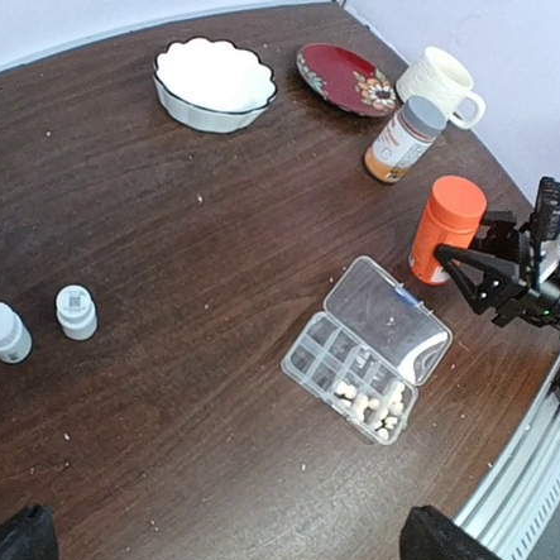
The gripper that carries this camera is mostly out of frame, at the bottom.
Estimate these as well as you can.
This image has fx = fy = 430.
Which way is the orange bottle seen at (458, 202) from the fingertips, left or right, and how far? Give it in cm. A rough figure will do.
Answer:
20 cm to the right
For this image, determine the depth of the orange bottle seen at (458, 202). Give it in cm. A rough figure will do.
Answer:
33 cm
